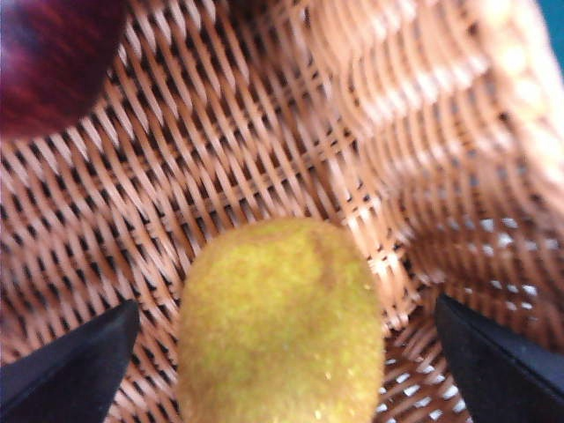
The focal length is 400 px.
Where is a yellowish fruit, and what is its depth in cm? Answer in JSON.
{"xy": [280, 328], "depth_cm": 9.7}
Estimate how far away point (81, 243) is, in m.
0.139
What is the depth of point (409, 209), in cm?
13.2
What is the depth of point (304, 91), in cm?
13.8
